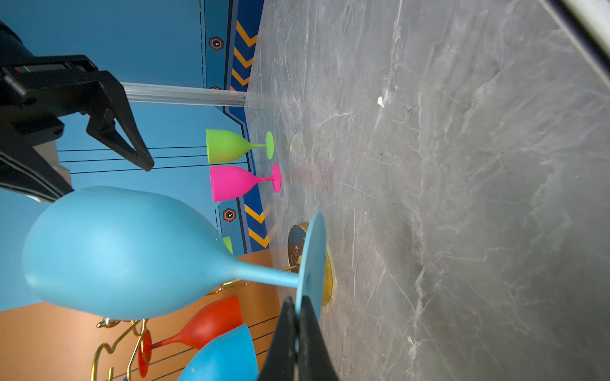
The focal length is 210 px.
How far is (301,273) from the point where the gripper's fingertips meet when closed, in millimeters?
15

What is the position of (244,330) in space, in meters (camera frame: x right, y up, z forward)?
(-0.086, -0.217, 0.345)

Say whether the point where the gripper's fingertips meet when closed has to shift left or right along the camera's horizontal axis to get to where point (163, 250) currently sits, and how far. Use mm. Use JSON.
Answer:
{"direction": "left", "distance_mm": 77}

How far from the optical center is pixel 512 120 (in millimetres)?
143

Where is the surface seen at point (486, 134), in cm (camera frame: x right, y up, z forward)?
(13.9, 3.6, 15.6)

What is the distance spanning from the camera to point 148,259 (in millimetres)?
120

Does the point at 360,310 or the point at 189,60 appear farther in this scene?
the point at 189,60

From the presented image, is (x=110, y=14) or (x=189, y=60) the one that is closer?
(x=110, y=14)

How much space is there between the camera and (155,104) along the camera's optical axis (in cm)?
79.9

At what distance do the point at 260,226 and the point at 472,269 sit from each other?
672 millimetres

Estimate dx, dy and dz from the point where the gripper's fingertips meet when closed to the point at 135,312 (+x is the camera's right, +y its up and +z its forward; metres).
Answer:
(-0.093, -0.017, 0.029)

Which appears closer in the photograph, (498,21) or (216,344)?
(498,21)

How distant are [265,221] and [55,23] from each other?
740mm

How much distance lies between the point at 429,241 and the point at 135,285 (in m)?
0.232

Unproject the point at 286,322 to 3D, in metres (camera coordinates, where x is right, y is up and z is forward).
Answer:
(-0.004, -0.045, 0.076)

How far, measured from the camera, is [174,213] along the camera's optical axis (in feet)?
0.454

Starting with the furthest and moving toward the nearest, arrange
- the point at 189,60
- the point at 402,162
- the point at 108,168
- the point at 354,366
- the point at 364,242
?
1. the point at 189,60
2. the point at 108,168
3. the point at 354,366
4. the point at 364,242
5. the point at 402,162

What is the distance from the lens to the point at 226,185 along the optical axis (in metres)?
0.496

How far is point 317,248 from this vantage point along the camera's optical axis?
128 millimetres

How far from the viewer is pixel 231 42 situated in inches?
27.63

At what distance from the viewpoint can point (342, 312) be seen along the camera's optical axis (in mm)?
351

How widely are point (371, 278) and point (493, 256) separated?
0.478 feet

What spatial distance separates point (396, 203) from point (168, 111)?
2.859 ft

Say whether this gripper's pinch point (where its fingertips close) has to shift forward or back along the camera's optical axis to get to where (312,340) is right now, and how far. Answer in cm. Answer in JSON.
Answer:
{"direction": "back", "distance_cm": 2.4}

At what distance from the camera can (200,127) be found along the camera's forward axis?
832mm

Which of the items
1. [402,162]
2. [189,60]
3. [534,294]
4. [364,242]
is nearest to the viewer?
[534,294]

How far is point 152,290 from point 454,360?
0.827 feet
